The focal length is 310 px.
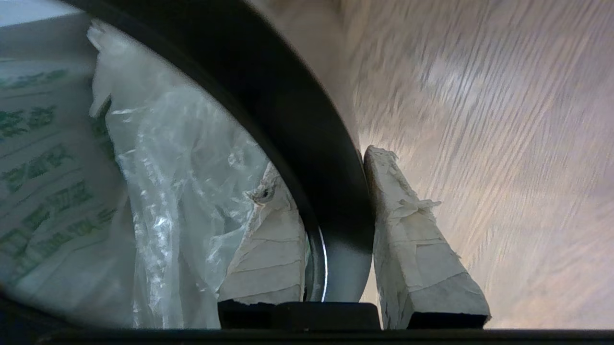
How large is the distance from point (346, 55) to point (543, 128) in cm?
28.8

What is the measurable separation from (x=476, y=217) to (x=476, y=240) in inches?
2.17

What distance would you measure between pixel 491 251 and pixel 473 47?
0.37 metres

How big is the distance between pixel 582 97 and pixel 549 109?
0.04 m

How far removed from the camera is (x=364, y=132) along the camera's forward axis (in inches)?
17.03

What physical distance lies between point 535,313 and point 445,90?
0.56 metres

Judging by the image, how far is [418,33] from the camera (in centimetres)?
36.1

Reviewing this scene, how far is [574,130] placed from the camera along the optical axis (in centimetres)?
41.5

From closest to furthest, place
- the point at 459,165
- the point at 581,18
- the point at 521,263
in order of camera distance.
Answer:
the point at 581,18 < the point at 459,165 < the point at 521,263

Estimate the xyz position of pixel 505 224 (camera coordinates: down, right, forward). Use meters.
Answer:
(0.083, 0.329, 0.513)

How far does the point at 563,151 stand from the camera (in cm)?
43.3

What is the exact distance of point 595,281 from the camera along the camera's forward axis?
1.899 ft

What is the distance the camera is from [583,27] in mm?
349

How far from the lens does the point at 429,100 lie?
40.3 centimetres

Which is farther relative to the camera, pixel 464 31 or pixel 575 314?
pixel 575 314

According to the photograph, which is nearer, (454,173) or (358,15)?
(358,15)

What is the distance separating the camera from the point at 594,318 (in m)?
0.64

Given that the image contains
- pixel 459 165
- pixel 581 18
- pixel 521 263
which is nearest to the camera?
pixel 581 18

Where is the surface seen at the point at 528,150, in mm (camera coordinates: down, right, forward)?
(-35, 313, 435)

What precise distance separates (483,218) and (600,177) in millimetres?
168

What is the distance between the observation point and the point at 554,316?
2.129ft

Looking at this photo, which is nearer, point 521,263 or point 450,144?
point 450,144

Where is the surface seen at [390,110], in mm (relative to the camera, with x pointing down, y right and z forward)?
(-86, 110, 412)
